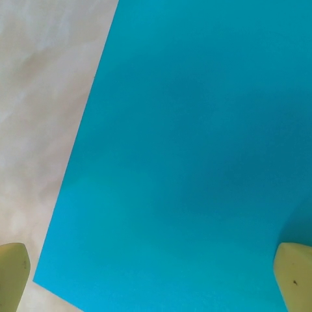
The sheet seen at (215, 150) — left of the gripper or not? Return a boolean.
False

